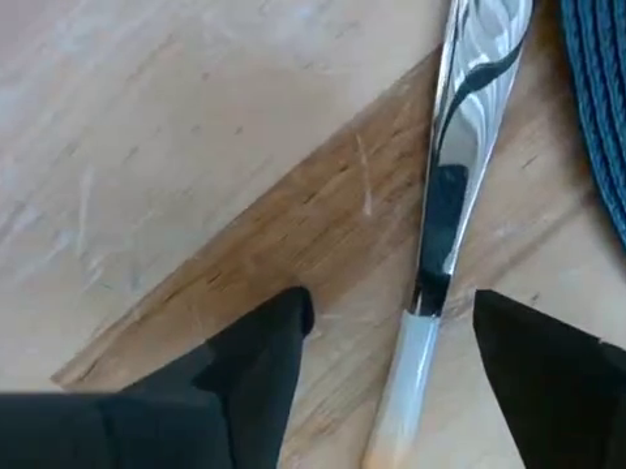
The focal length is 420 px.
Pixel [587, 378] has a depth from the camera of 5.9 centimetres.
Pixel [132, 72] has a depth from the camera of 8.0 centimetres.
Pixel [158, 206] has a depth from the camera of 8.8 centimetres.
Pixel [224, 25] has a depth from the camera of 7.8 centimetres.
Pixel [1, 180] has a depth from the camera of 8.5 centimetres.
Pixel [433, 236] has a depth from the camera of 9.3 centimetres.
